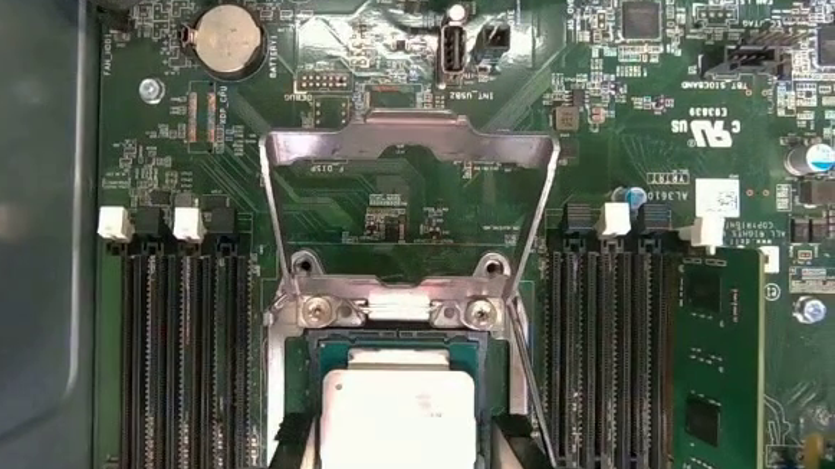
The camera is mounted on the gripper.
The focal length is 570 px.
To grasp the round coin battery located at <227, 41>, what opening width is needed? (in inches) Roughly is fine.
1 in

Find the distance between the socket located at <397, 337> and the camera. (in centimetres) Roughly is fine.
16 cm

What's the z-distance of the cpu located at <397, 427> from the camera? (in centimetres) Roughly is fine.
16 cm

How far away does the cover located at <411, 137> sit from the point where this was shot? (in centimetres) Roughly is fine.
17 cm

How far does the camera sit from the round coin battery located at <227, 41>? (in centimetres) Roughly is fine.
16 cm

